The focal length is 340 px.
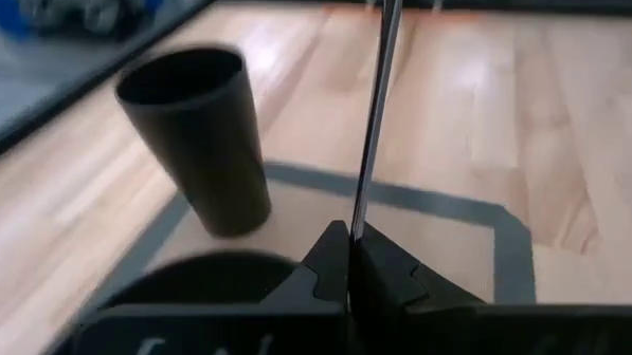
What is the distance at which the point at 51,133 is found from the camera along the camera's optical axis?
0.403 metres

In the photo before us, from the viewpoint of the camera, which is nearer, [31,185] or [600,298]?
[600,298]

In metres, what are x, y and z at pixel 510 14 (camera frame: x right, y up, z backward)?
(0.303, 0.255, -0.526)

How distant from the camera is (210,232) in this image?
27.6cm

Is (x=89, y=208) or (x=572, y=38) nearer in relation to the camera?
(x=89, y=208)

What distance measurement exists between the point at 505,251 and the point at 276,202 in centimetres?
18.2

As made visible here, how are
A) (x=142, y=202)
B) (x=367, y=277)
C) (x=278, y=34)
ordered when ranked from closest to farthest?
(x=367, y=277), (x=142, y=202), (x=278, y=34)

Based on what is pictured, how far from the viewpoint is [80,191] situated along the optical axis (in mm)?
328

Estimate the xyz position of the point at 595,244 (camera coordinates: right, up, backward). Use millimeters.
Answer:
(204, -49, -244)

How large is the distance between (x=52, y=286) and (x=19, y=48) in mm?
3723

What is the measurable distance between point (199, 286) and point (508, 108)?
13.74 inches

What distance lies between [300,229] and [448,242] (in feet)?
0.374

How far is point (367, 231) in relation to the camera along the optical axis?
0.095m

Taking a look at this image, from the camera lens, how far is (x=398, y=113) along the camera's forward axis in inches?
14.66

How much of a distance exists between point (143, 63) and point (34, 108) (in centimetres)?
30.7

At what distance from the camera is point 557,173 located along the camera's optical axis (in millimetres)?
294

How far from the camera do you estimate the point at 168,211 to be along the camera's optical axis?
0.301 meters

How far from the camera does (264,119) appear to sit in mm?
385

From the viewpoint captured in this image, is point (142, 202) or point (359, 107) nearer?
point (142, 202)

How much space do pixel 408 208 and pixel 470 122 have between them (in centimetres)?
13.9

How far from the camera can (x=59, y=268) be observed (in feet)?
0.881

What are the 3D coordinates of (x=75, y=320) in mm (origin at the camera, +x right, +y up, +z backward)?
(-166, -99, -236)

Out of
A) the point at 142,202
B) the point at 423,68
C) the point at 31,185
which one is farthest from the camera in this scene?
the point at 423,68
